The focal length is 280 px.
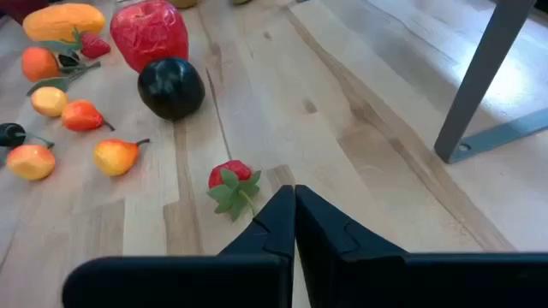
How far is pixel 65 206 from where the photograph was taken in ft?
0.73

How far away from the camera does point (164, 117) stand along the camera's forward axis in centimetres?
25.4

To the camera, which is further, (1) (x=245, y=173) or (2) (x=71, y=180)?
(2) (x=71, y=180)

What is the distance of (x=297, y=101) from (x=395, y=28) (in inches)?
6.18

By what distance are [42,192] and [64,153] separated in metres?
0.04

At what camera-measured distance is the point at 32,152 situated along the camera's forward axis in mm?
234

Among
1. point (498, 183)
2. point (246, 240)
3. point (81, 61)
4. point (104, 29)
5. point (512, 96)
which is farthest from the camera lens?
point (104, 29)

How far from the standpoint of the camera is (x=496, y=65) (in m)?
0.14

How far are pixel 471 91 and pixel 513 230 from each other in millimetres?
86

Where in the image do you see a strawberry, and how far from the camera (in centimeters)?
[233,183], 18.1 centimeters

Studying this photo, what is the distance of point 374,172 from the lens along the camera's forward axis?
20.1cm

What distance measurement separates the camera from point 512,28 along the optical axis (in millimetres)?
123

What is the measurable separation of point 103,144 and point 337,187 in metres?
0.19

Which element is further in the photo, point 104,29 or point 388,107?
point 104,29

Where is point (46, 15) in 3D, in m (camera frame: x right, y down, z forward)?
(-0.311, -0.189, 0.379)

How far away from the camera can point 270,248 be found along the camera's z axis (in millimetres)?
61

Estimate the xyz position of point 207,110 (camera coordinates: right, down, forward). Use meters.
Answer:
(-0.064, -0.041, 0.271)

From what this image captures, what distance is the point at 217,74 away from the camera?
0.31 meters
